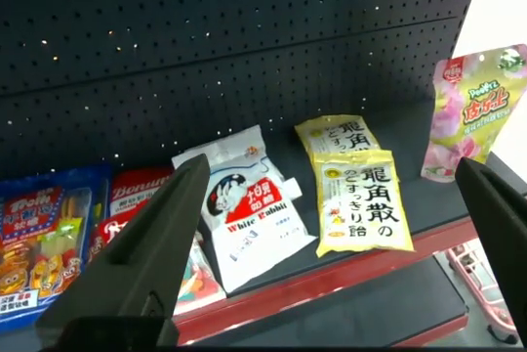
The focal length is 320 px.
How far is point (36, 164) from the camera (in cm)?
48.0
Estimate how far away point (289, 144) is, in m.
0.579
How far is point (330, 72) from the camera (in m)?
0.554
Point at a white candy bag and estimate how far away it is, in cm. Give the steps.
Pixel: (249, 214)
Opposite edges: (206, 222), (283, 183)
Span in pixels = sqrt((283 - 206)^2 + (222 - 183)^2) = 86 px
Real span: about 12.1 cm
Depth = focal length * real span / span in pixels = 320 * 12.1 / 86 = 45.0 cm
